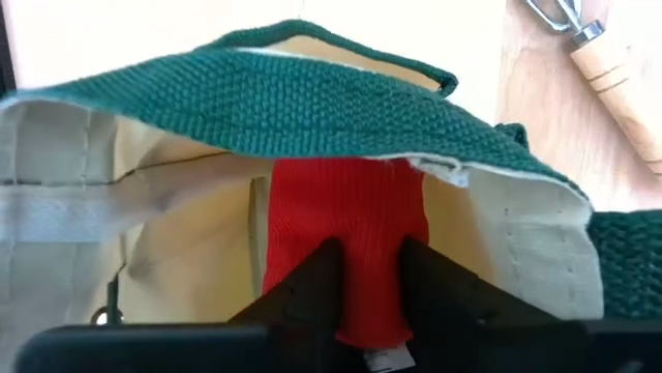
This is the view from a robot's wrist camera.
To reach the red knit glove at (x=348, y=198), the wooden handle at (x=598, y=58) would have to move horizontally in the image, toward the left.
The way the wooden handle at (x=598, y=58) must go, vertically in the frame, to land at the red knit glove at (x=348, y=198) is down.
Judged by distance to the camera, the red knit glove at (x=348, y=198) versus the wooden handle at (x=598, y=58) is closer.
